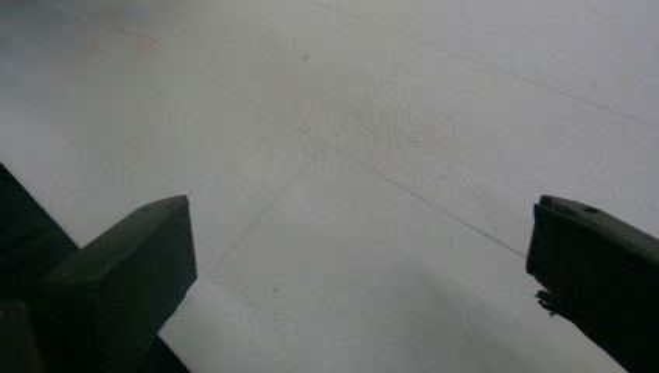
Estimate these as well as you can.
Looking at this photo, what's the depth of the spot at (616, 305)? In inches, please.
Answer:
About 2.6 inches
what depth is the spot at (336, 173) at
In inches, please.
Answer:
About 6.4 inches
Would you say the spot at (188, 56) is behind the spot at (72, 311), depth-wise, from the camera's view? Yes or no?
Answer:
Yes
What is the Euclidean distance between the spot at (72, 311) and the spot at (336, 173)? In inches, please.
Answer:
About 4.7 inches
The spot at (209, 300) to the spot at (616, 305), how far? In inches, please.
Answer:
About 5.2 inches
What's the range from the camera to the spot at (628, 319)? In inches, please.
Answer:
About 2.5 inches
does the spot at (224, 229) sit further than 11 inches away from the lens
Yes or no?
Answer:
No
